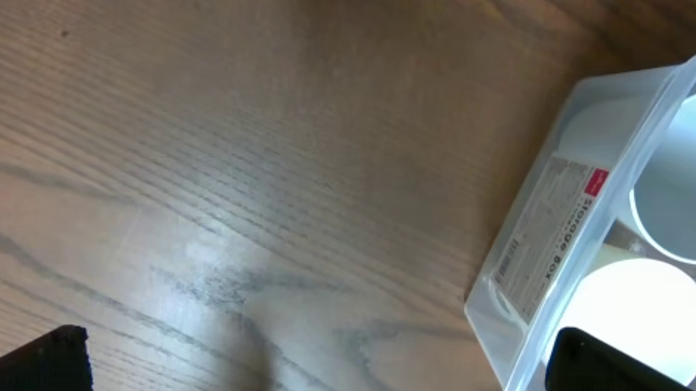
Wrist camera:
Compute the depth of the spot at column 314, row 289 in camera coordinates. Report lengths in centimetres.

30.3

distance the spot at column 377, row 366 and the spot at column 559, row 68
Report lengths in centimetres.

21.5

How far back from the lens is the spot at column 398, row 359? Report lengths in centimetres.

32.0

The spot at column 62, row 93 — depth? Report lengths in centimetres.

26.0

